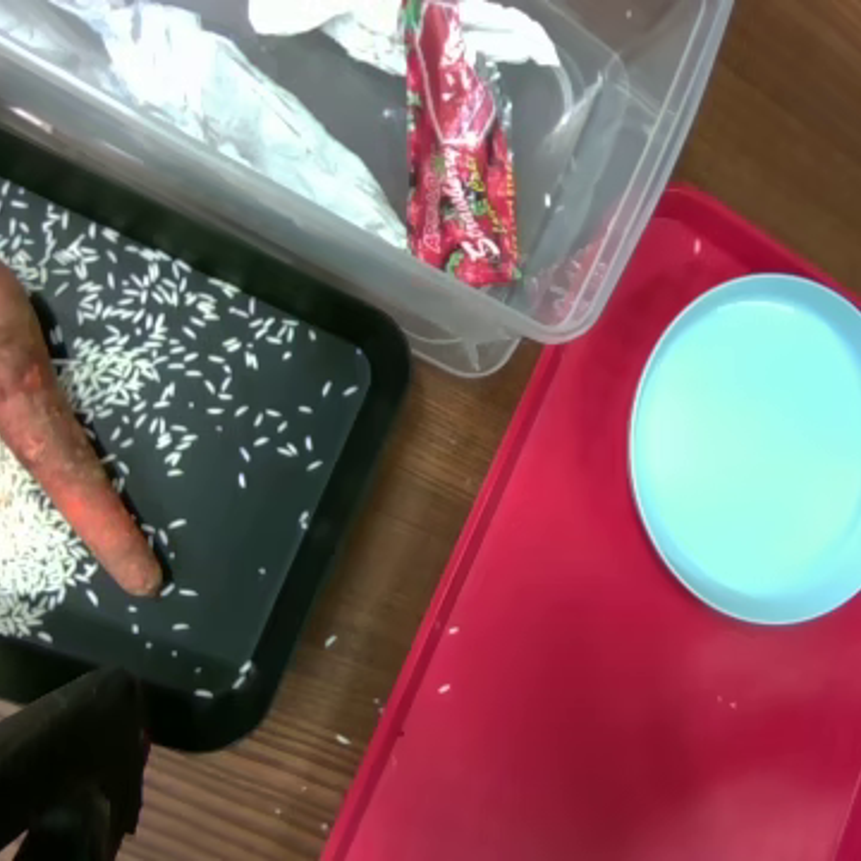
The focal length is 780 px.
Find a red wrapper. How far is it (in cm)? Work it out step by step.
Pixel: (460, 214)
Opposite edges: (409, 144), (504, 142)
Span in pixels = √((504 − 409)² + (144 − 142)²) = 95 px
True span ≈ 4.4 cm
Distance from the camera = focal length × true span ÷ span in pixels = 780 × 4.4 ÷ 95 = 36.1 cm
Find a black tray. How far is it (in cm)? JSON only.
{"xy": [257, 558], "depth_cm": 33.5}
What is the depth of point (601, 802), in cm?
39.0
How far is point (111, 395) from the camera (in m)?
0.316
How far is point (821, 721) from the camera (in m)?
0.440
